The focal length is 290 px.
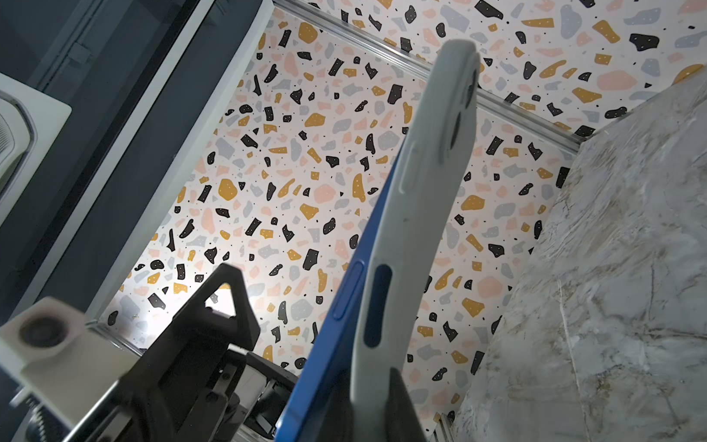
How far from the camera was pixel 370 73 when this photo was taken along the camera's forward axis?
33.22 inches

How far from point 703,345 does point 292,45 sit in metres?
1.01

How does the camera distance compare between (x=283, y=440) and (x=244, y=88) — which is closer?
(x=283, y=440)

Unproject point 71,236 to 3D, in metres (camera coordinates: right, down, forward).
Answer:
(-1.653, 0.086, 1.809)

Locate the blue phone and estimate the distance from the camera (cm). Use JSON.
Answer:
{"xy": [341, 329], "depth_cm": 8.2}

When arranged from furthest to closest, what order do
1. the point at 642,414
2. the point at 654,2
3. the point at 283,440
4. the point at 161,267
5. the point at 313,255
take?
the point at 161,267 → the point at 313,255 → the point at 654,2 → the point at 642,414 → the point at 283,440

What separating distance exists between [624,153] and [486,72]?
347 millimetres

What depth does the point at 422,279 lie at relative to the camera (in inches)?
3.92

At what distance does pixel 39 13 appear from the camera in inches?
64.59

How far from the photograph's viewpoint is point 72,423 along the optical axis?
170 millimetres

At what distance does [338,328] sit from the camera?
0.08 meters

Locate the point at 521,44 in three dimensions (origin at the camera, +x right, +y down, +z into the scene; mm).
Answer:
(354, -346, 590)

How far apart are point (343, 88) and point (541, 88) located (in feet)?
1.69

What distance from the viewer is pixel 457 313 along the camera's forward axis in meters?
0.74

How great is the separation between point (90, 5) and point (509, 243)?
250.8 centimetres

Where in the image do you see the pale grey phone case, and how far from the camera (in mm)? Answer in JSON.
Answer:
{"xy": [412, 212], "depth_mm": 81}

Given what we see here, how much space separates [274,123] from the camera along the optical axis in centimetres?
88.4

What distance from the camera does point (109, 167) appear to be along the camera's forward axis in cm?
180.9

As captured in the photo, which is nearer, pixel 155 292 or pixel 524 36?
pixel 524 36
